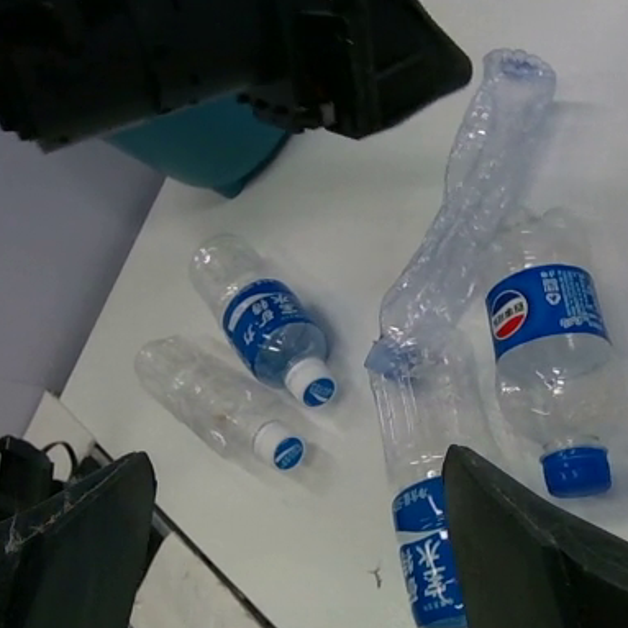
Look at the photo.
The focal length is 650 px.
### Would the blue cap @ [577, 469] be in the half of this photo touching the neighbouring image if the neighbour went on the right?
yes

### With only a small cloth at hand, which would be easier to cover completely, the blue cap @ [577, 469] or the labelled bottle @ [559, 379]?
the blue cap

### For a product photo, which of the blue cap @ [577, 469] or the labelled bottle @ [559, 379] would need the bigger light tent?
the labelled bottle

